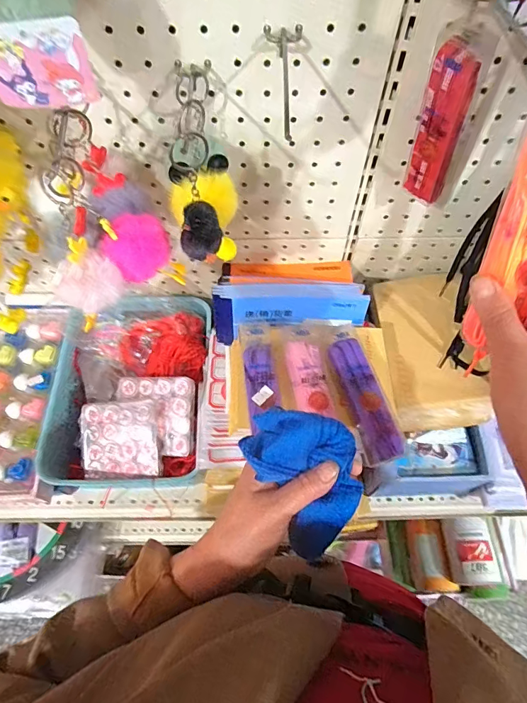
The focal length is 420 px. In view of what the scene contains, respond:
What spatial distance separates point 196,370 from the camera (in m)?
0.57

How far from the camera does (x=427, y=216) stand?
508 mm

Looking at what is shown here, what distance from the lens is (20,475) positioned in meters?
0.53

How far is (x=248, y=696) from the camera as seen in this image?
195 mm

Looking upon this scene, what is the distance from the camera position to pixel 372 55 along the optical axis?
0.35 metres

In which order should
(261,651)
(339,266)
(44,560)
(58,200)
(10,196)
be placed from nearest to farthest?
1. (261,651)
2. (58,200)
3. (10,196)
4. (339,266)
5. (44,560)

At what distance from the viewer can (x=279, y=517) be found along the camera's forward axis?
0.31 m

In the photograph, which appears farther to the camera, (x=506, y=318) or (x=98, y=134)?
(x=98, y=134)

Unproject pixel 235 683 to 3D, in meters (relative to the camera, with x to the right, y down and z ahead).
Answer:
(-0.013, 0.159, 0.202)

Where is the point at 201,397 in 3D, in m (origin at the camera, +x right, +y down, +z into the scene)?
(-0.080, 0.060, 0.544)

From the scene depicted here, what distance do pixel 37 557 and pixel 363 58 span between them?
83.0 centimetres

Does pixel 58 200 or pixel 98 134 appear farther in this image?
pixel 98 134

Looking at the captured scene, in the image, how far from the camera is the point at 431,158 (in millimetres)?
393

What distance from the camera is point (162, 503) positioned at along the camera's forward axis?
579 millimetres

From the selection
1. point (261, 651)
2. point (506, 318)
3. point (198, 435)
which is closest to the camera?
point (261, 651)

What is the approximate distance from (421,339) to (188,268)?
32.5cm

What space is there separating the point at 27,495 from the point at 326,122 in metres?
0.53

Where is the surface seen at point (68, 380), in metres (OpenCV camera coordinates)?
(-0.270, 0.040, 0.582)

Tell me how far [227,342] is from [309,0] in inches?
13.82

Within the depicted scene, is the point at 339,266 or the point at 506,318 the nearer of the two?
the point at 506,318

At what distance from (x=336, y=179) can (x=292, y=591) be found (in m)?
0.40

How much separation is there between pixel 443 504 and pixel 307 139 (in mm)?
497

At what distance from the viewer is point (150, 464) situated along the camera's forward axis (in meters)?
0.52
